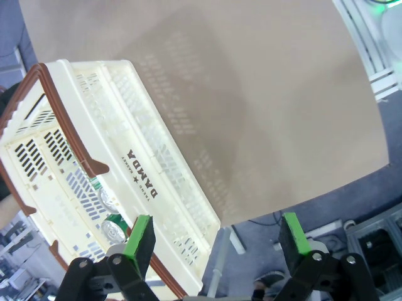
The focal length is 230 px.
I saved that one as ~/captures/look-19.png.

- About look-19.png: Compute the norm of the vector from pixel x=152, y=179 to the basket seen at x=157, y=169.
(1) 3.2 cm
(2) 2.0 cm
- 2
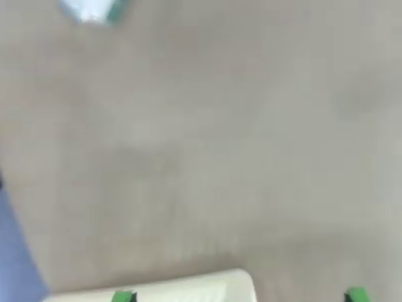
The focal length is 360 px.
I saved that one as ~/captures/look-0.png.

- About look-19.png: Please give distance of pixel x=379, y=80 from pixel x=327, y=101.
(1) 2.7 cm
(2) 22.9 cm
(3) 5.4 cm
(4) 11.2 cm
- 2
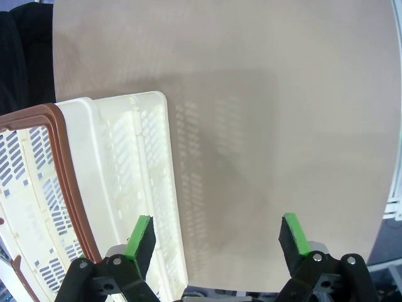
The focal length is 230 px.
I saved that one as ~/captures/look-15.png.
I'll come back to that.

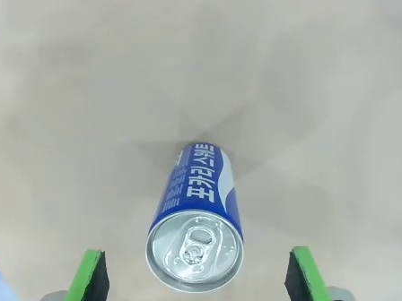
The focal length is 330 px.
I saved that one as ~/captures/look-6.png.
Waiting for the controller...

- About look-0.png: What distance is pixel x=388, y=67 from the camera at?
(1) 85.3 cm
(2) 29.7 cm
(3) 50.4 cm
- 2
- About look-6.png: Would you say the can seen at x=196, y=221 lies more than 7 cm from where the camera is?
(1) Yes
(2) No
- 1
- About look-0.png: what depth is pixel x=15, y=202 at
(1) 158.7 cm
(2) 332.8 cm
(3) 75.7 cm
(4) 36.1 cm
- 4
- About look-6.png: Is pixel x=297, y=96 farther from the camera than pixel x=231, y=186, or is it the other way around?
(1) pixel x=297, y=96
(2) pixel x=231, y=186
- 1
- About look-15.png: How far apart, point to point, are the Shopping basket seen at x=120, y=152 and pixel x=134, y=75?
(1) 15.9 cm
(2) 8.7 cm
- 1
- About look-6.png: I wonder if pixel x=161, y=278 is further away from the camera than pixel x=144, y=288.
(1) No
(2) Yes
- 1
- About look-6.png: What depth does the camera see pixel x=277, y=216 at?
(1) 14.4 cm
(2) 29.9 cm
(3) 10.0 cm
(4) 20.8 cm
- 2
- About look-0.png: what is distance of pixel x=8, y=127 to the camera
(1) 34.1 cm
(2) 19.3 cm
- 1
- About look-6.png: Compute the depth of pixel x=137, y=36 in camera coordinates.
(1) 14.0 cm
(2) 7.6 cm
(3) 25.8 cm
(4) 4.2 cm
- 3
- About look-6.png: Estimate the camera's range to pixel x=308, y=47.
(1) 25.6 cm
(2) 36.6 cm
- 1
